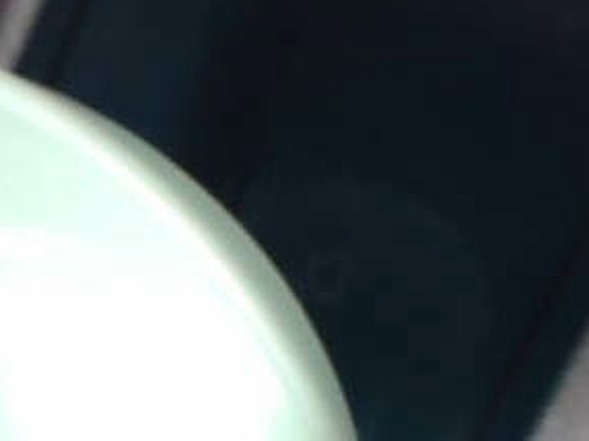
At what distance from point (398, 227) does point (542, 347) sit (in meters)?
0.04

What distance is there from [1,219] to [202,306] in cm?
3.4

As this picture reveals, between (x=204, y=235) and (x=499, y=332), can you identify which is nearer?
(x=204, y=235)

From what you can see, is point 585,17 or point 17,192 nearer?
point 17,192

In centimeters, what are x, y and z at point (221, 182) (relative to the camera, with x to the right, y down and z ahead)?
(-1.8, -0.9, 23.8)

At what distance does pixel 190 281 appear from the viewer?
13.8cm

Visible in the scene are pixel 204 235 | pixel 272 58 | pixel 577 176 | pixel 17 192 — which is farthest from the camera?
pixel 272 58

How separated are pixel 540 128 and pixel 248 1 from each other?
0.08 m

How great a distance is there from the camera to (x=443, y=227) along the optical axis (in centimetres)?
22.2

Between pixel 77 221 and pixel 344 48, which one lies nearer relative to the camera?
pixel 77 221

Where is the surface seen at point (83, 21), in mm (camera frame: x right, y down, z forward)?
(-53, -50, 248)

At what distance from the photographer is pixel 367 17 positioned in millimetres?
229

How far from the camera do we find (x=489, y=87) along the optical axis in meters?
0.22

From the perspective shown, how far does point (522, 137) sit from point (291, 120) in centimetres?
5.6

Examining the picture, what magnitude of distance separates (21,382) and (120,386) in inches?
0.68

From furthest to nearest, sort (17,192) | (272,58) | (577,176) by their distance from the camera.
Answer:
1. (272,58)
2. (577,176)
3. (17,192)

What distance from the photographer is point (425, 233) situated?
224 mm

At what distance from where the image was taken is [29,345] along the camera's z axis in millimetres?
156

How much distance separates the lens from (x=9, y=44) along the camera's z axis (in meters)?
0.25

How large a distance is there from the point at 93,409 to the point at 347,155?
0.10 m

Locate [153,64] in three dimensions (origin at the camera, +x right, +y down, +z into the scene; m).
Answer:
(-0.035, -0.039, 0.243)

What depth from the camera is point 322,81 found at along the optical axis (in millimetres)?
232

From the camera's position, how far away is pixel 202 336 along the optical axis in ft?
0.47
